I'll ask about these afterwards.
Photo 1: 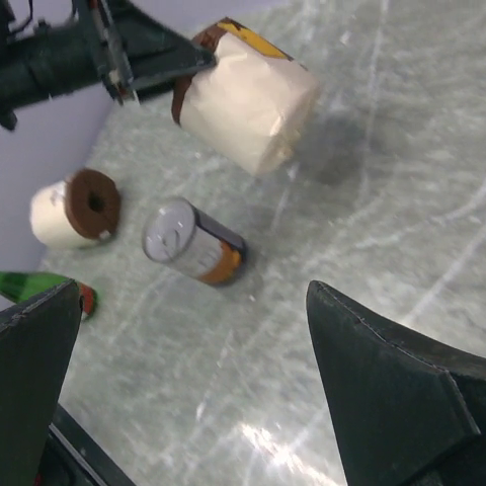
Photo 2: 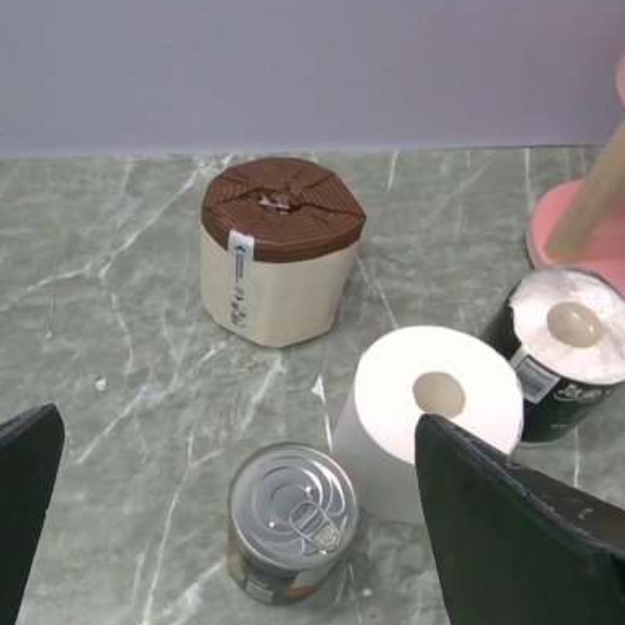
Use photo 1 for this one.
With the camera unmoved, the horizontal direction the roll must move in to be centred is right.
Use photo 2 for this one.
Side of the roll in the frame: right.
